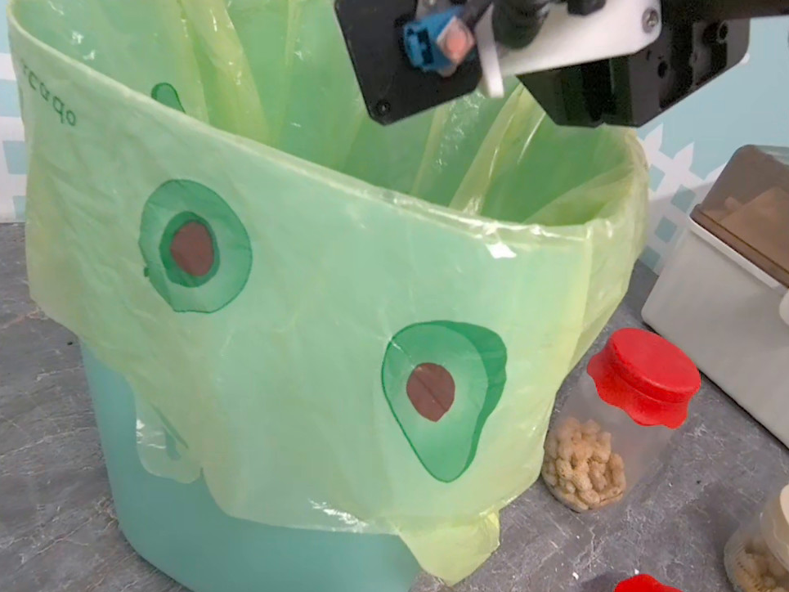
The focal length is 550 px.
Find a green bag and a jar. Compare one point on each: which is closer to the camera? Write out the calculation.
Green bag: at (342, 289), depth ~ 14.5 cm
Jar: at (626, 405), depth ~ 36.5 cm
Depths: 14.5 < 36.5
Closer: green bag
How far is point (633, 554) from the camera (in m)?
0.42
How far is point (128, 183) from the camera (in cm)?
15.3
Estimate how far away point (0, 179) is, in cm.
50.5
